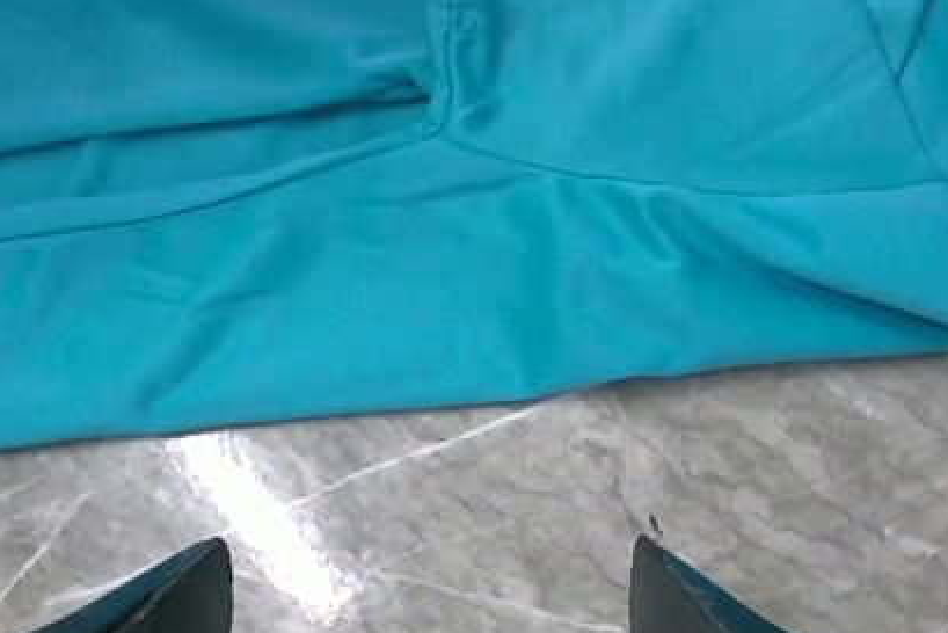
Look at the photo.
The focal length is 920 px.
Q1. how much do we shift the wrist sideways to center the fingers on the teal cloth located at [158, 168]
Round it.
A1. Close to 12 centimeters to the left.

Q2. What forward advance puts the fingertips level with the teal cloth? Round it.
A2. Close to 24 centimeters.

